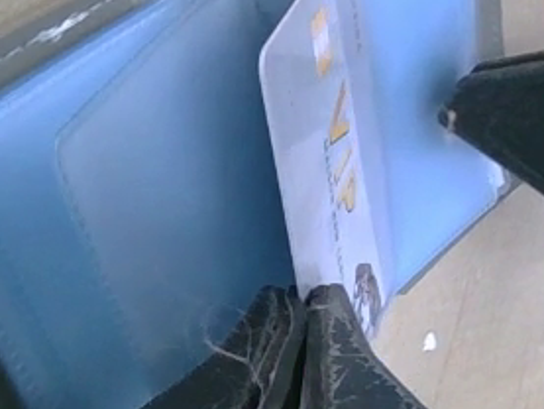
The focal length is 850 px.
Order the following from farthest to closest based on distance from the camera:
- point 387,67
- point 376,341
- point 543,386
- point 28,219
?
1. point 543,386
2. point 376,341
3. point 387,67
4. point 28,219

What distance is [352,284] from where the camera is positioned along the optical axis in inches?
6.29

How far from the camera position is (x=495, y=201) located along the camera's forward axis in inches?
9.07

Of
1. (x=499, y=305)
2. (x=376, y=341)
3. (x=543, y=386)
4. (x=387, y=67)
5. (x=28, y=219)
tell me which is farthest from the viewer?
(x=543, y=386)

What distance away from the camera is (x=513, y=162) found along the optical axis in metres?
0.182

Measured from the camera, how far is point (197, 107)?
14.9 centimetres

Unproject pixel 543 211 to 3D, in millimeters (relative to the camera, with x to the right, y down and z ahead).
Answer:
(83, 2, 251)

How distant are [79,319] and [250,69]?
53 millimetres

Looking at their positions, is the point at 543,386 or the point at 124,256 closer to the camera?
the point at 124,256

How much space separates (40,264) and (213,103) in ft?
0.134

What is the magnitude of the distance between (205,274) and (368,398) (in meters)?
0.068

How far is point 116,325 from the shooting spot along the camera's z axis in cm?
14.5

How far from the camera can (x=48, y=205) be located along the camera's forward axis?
0.437 ft

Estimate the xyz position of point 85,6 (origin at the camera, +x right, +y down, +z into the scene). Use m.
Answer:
(-0.030, -0.032, 0.140)

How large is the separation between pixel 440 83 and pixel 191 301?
0.082 m

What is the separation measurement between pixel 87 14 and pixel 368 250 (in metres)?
0.071

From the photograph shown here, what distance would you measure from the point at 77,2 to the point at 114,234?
3.8 cm

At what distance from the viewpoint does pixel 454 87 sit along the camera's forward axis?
0.185m

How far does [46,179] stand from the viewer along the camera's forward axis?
5.20 inches

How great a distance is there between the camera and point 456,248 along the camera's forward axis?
22.5 cm

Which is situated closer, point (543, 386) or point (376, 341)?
point (376, 341)

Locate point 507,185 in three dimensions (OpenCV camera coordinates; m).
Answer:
(0.065, -0.005, 0.228)
